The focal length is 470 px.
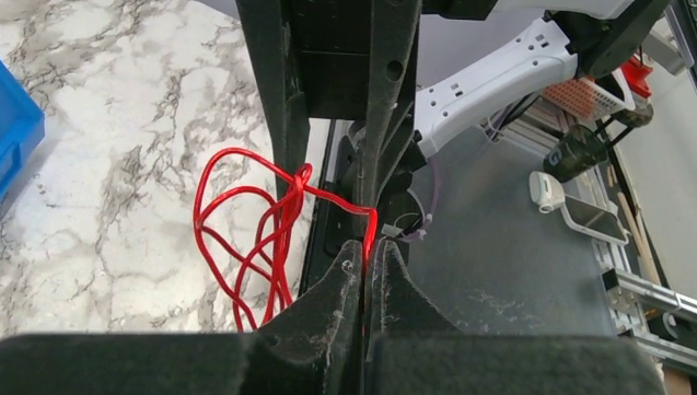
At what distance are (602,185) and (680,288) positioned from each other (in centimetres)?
176.2

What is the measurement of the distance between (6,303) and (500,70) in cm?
50.2

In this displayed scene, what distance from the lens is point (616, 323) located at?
0.718 m

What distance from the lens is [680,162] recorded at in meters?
2.383

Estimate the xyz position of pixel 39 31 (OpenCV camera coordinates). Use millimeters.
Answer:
(-352, -192, 574)

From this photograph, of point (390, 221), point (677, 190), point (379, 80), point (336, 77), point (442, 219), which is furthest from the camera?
point (677, 190)

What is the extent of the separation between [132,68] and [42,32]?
0.099 metres

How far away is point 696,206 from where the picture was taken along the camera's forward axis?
2.227m

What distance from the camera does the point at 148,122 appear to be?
0.568 meters

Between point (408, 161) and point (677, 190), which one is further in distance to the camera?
point (677, 190)

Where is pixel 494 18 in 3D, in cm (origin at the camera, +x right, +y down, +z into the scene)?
(23.7, -29.1, 74.1)

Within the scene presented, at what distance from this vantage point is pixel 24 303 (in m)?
0.417

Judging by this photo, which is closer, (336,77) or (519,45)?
(336,77)

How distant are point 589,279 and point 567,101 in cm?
45.3

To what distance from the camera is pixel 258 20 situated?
0.214 m

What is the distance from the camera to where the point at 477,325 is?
60.1cm

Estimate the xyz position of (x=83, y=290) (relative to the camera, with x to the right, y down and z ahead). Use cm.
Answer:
(-23.1, 8.2, 44.0)

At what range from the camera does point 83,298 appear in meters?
0.437

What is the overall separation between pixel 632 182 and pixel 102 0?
286.4 centimetres

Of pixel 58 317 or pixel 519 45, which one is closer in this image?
pixel 58 317

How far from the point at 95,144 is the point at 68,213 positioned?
87mm

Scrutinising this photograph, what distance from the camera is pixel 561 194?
2.663 ft

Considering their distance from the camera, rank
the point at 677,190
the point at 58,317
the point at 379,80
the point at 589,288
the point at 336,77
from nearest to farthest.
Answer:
the point at 379,80 → the point at 336,77 → the point at 58,317 → the point at 589,288 → the point at 677,190
